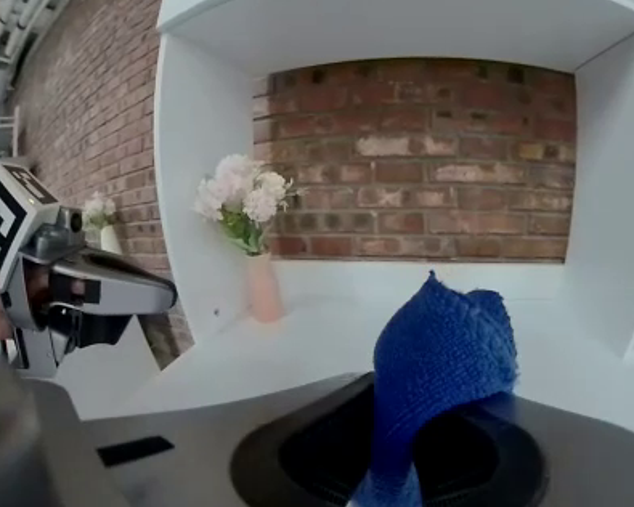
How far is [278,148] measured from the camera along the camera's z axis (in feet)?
1.993

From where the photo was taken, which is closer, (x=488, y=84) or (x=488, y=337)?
(x=488, y=337)

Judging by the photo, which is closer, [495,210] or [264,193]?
[264,193]

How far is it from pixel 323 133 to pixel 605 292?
66.6 cm

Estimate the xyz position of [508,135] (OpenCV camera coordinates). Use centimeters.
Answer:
(39.9, -27.1, 39.2)

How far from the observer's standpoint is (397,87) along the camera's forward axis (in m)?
0.463

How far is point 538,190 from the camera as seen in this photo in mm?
390

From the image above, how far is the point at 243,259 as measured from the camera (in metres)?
0.532

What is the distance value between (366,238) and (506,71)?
51.9 cm

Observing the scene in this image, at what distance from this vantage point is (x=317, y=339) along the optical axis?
0.404 m

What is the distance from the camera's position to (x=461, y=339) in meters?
0.065

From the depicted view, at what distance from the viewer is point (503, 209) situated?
1.430 feet

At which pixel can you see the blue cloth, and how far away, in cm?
[437,365], 6.6 cm

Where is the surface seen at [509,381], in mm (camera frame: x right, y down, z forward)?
(60, 44, 57)

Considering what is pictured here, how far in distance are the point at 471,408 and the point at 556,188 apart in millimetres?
616

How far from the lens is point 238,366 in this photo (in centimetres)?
36.1

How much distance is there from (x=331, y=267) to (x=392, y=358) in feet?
1.530

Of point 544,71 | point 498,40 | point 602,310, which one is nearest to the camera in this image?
point 602,310
